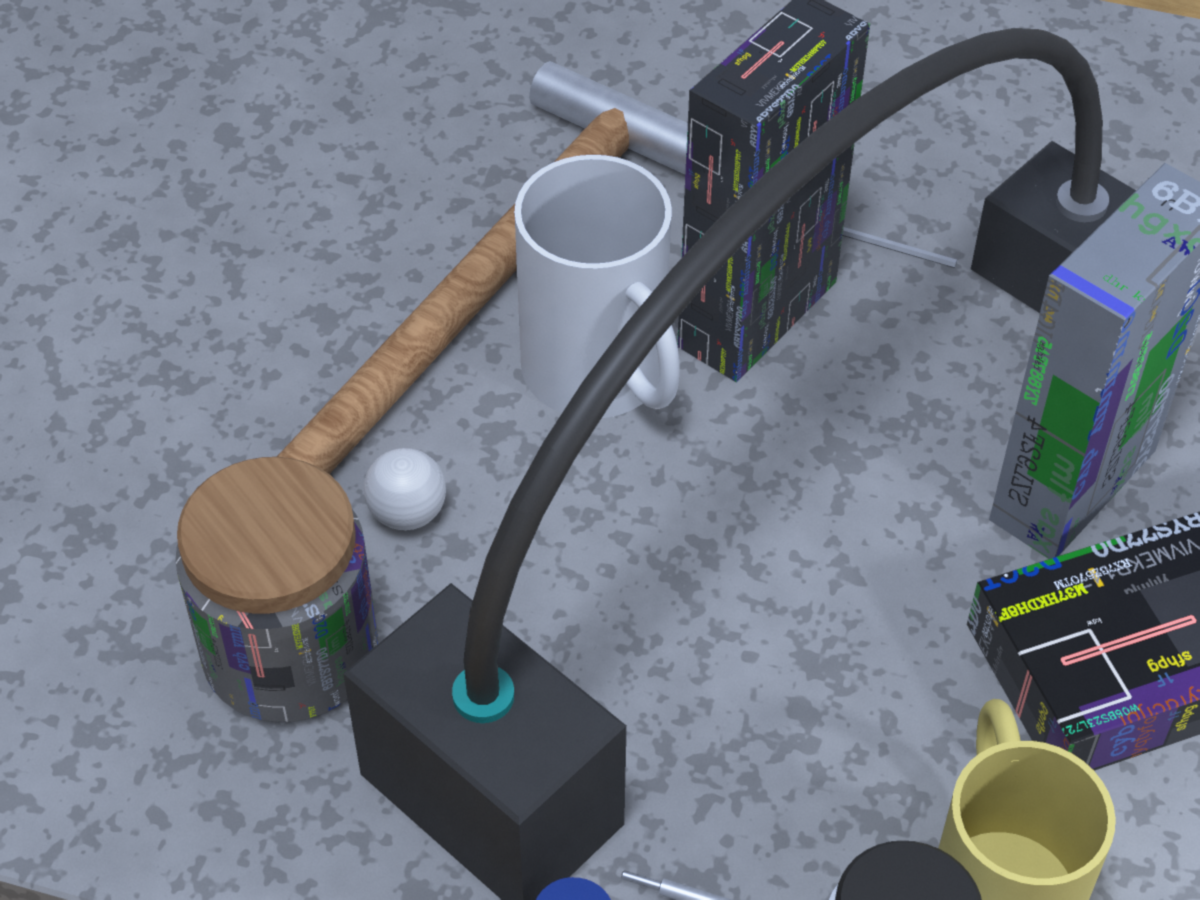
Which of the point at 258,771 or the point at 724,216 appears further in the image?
the point at 258,771

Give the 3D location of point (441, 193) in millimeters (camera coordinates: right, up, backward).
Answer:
(-88, 142, -1201)

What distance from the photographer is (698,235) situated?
1056mm

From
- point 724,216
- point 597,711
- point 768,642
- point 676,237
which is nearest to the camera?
point 724,216

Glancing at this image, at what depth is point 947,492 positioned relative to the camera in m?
1.07

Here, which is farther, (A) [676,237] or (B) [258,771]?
(A) [676,237]

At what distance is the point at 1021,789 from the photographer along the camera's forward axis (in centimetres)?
92.5

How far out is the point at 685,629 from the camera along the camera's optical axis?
1025 mm

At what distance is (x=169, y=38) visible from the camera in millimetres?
1278

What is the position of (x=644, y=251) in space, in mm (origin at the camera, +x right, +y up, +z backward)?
(21, 94, -1021)

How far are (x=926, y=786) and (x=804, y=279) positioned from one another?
0.928ft

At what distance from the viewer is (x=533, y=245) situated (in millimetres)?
1023

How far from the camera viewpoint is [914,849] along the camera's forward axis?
2.771 feet

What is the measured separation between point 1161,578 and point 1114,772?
0.304ft

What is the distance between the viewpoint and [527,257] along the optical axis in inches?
40.66

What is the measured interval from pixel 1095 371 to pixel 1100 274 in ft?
0.15

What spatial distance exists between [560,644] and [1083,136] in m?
0.37
